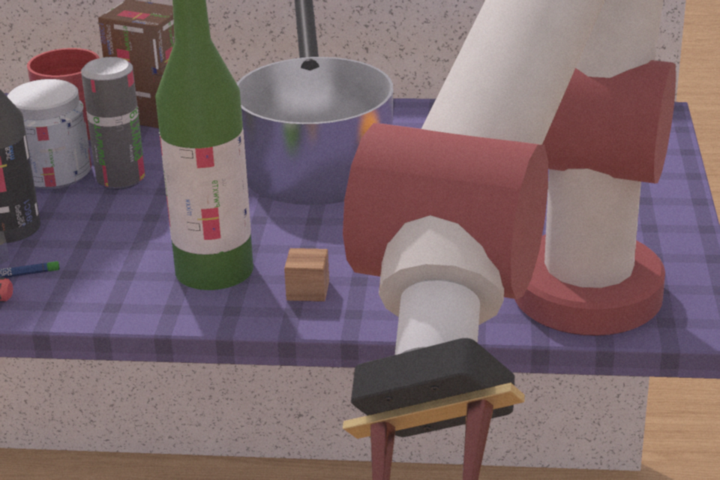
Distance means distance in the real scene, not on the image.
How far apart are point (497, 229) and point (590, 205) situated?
34.3cm

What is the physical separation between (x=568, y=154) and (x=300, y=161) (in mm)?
350

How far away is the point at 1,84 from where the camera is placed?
190.8 cm

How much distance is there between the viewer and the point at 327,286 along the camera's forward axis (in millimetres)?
1319

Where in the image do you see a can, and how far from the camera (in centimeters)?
[113, 122], 146.1 centimeters

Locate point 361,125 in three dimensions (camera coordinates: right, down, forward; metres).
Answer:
(0.002, -0.117, 1.434)

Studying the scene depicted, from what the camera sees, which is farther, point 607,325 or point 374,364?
point 607,325

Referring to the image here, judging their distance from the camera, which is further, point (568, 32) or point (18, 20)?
point (18, 20)

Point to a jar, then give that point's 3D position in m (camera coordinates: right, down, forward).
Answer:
[54,132], at (-0.321, -0.113, 1.473)

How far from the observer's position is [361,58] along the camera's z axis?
1.842 metres

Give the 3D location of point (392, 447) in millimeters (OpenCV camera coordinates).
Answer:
(20, 129, 870)

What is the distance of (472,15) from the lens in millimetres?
1798

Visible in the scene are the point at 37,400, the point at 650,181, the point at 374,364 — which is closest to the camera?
the point at 374,364

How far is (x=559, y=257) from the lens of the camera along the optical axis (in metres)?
1.251

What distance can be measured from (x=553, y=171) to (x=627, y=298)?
0.425 ft

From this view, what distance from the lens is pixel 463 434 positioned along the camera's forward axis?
214.5 centimetres

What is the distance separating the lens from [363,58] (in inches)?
72.54

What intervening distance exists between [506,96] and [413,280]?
0.150m

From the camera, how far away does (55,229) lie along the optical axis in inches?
56.51
